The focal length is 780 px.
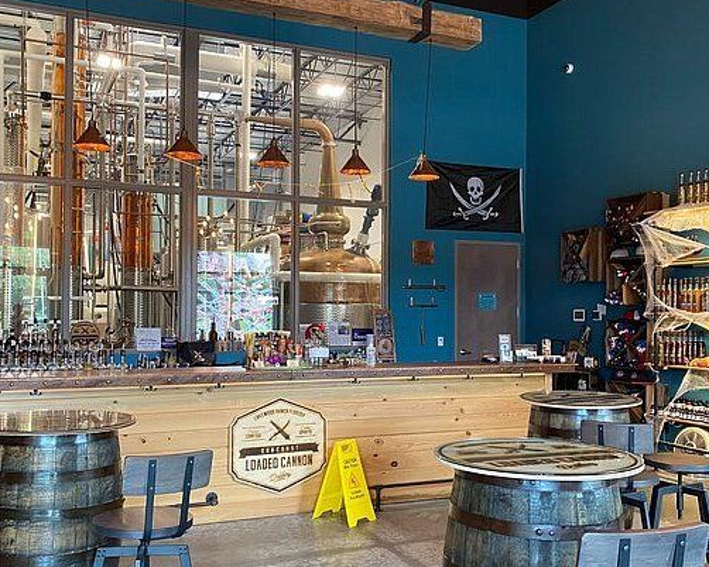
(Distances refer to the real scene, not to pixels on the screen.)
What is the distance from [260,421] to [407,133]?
537 centimetres

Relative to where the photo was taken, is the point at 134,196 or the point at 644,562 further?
the point at 134,196

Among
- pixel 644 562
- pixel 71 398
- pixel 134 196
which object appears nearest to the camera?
pixel 644 562

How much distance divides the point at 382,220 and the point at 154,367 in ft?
15.5

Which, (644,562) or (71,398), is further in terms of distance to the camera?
(71,398)

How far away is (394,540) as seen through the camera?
185 inches

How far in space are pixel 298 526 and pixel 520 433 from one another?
199 centimetres

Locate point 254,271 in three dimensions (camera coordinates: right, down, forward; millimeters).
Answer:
(-1149, -137, 9068)

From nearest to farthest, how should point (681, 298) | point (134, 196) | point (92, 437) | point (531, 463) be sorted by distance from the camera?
point (531, 463), point (92, 437), point (681, 298), point (134, 196)

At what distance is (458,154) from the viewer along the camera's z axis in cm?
983

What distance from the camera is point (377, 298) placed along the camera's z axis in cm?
943

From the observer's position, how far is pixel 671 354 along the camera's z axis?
729cm

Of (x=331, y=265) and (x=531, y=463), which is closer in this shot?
(x=531, y=463)

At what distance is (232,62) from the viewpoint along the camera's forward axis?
898cm

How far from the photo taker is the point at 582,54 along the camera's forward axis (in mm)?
9282

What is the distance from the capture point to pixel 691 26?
7.74 meters

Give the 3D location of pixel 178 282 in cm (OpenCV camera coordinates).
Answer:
(-191, -1, 856)

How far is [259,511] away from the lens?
5.15 meters

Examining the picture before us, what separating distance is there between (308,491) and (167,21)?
18.4ft

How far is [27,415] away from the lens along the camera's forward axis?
3591 millimetres

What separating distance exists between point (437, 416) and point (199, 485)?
305cm

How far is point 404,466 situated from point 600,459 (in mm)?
2866

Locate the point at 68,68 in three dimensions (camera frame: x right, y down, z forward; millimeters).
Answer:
(-2927, -2204, 8140)
